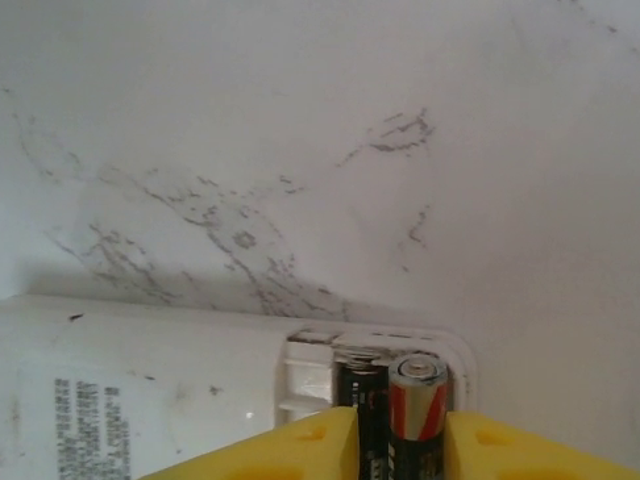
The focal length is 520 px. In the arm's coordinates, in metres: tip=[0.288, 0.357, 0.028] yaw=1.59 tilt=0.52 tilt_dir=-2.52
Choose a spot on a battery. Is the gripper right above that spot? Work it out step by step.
Battery: pixel (418, 375)
Spot straight below the gripper: (402, 435)
Offset right in the picture ≈ 0.003 m
Offset up in the picture ≈ 0.011 m
Picture right, in the arm's axes = (cos(yaw), sin(yaw)) = (cos(1.59), sin(1.59)) = (-0.019, 1.000)
Picture up, in the arm's axes = (-sin(yaw), cos(yaw)) = (-1.000, -0.019)
Move = offset right * picture right + offset up * picture up = 0.003 * (-0.019, 1.000) + 0.011 * (-1.000, -0.019) = (-0.011, 0.003) m
Goal = tip + move = (0.288, 0.357) + (-0.011, 0.003) = (0.277, 0.360) m
Length of the move = sqrt((-0.011)^2 + 0.003^2) = 0.011 m
Lined up (within 0.02 m)? 0.011 < 0.02, so yes
